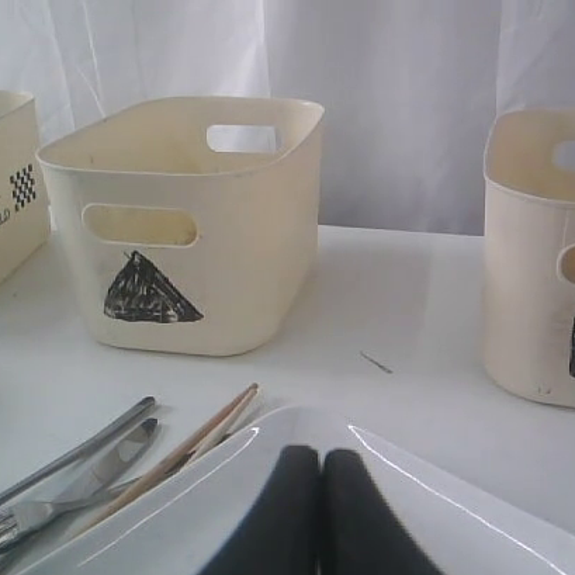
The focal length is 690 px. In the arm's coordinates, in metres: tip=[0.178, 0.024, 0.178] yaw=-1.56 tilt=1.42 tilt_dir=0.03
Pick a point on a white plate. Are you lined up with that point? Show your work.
White plate: pixel (505, 561)
Spot straight below the gripper: below the picture
Error right in the picture ≈ 0.080 m
Error up in the picture ≈ 0.147 m
Picture right, in the arm's axes = (cos(yaw), sin(yaw)) = (cos(-1.56), sin(-1.56)) = (0.011, -1.000)
Picture up, in the arm's axes = (-sin(yaw), cos(yaw)) = (1.000, 0.011)
Move = error right × picture right + error up × picture up = 0.080 × (0.011, -1.000) + 0.147 × (1.000, 0.011) = (0.148, -0.078) m
Target = tip + move = (0.178, 0.024) + (0.148, -0.078) = (0.326, -0.054) m
Distance to move = √(0.148² + (-0.078)²) = 0.167 m
Lined up (within 0.02 m)? 0.167 ≥ 0.02, so no
